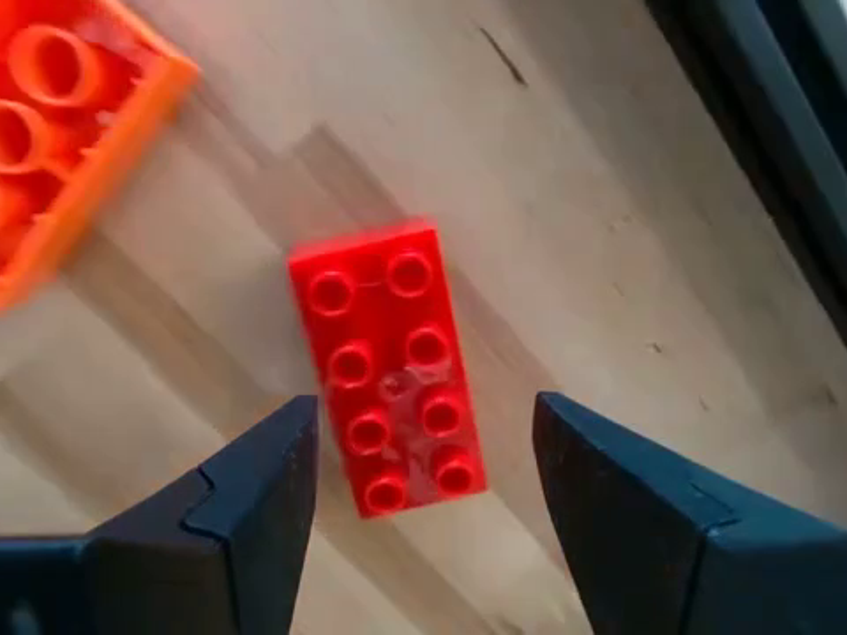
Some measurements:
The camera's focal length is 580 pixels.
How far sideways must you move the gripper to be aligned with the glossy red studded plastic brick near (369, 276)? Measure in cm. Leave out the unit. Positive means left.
1.2
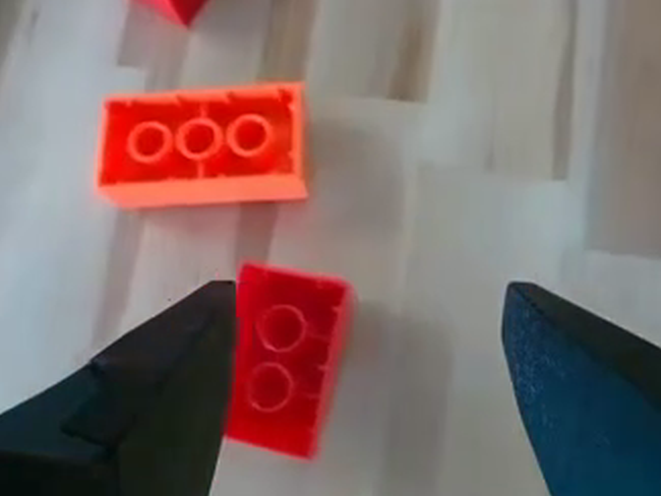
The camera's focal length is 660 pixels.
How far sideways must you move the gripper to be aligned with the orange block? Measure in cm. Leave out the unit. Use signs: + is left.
4.9
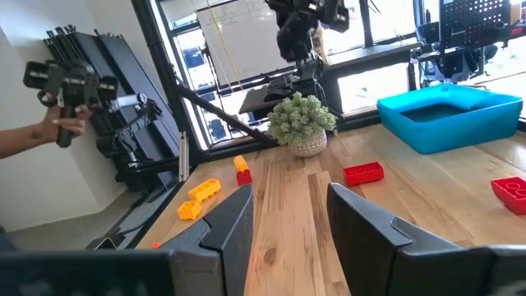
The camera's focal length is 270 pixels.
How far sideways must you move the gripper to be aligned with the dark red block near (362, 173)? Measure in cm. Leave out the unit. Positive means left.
-15.5
